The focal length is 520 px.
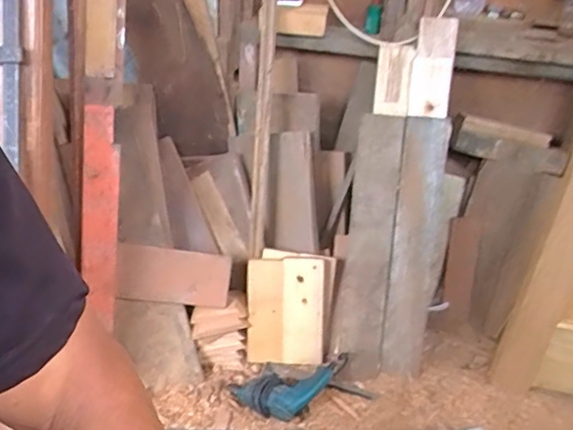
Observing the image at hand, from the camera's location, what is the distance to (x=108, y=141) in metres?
1.160

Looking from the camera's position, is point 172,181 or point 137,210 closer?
point 137,210

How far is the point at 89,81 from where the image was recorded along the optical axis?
42.92 inches

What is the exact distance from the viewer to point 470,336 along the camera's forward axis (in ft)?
4.870

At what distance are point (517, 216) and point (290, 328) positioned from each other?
29.35 inches

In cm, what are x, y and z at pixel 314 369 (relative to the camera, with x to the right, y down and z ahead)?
(7.2, 40.1, 134.4)

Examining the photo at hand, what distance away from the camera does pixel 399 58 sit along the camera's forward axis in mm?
1292

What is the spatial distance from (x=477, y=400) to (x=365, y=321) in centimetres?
32.9

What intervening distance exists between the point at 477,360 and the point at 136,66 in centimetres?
124.6

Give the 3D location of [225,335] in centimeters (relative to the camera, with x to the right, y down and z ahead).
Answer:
(-16.4, 32.4, 138.6)

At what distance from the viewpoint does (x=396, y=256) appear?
4.228 feet

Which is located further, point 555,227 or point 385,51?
point 555,227

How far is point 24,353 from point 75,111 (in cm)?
94.1

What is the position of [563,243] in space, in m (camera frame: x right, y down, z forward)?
(0.763, 0.080, 1.450)

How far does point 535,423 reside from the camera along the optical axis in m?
1.246

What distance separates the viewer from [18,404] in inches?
10.82

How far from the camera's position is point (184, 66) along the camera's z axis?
145.7 centimetres

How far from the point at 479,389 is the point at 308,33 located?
1.036 meters

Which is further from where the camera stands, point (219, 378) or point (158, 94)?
point (158, 94)

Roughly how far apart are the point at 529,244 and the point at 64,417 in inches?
58.94

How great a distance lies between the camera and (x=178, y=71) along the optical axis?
4.806 ft
